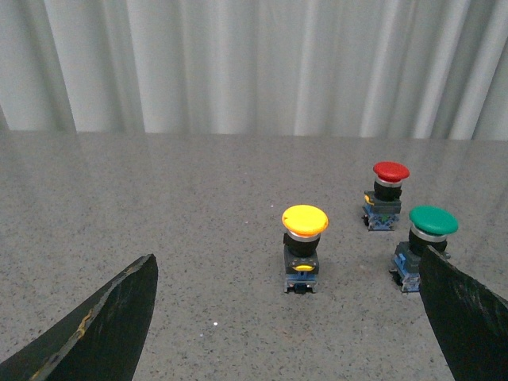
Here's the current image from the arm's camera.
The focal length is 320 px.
In the direction the gripper is pointing, how far off is the yellow cap located at (305, 220)?
about 5.6 inches

Determine whether the green button located at (432, 220) is within 5 inches of the end-effector fingertips.
no

How far sideways must you move the gripper to be aligned with the red button located at (392, 172)?
right: 5.5 inches

what's the forward distance to the red button located at (392, 172) from the fingertips along the approach axis
about 9.0 inches

lateral delta fingertips to the yellow cap located at (305, 220)
right: 1.4 inches

